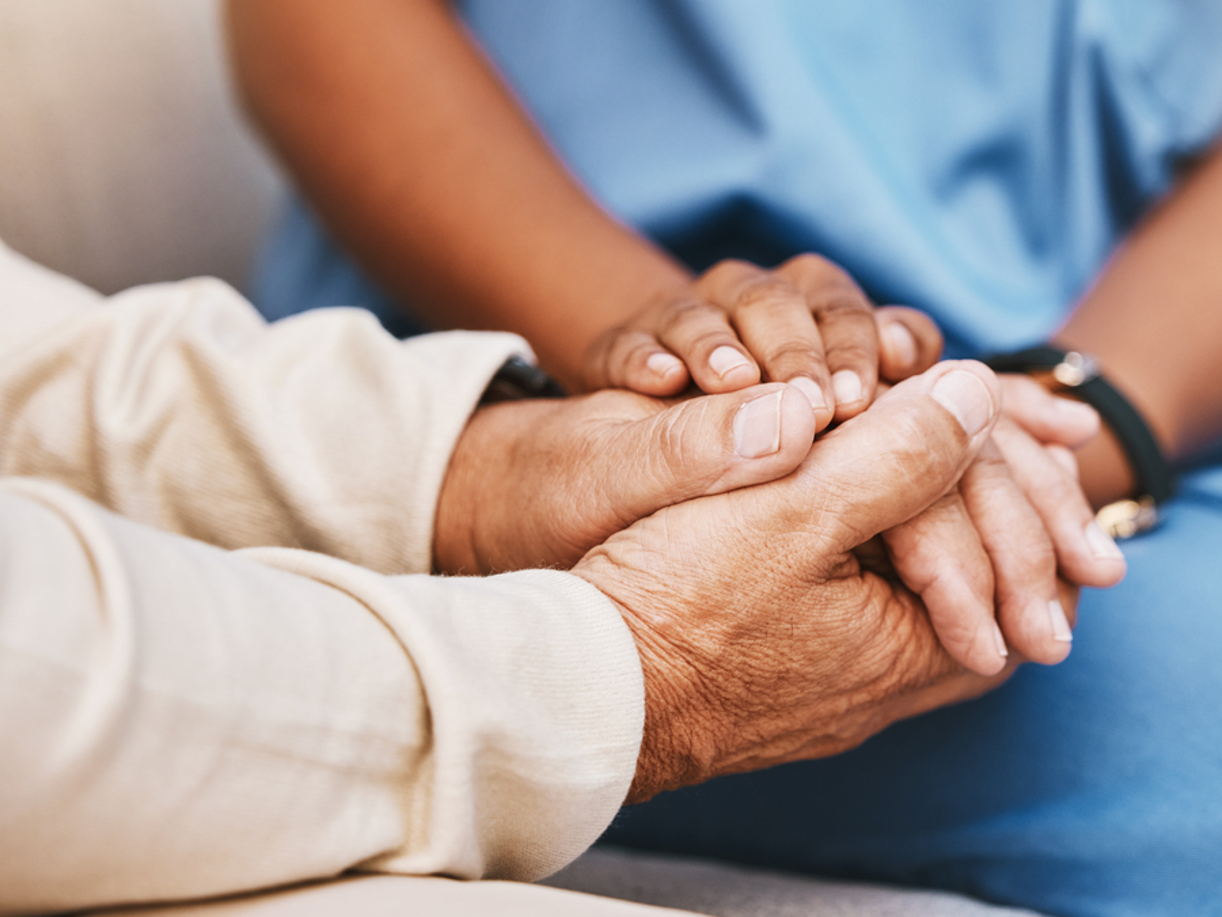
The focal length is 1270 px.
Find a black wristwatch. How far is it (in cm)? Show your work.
Pixel: (1119, 421)
Edges: (1043, 345), (1161, 511)
Span in pixels = √((1161 − 1043)² + (511 − 345)²) = 204 px
Actual span ≈ 6.0 cm
Depth = focal length × actual span ÷ span in pixels = 1270 × 6.0 ÷ 204 = 37.4 cm
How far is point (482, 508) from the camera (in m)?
0.306
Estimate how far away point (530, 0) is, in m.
0.416
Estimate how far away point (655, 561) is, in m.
0.269
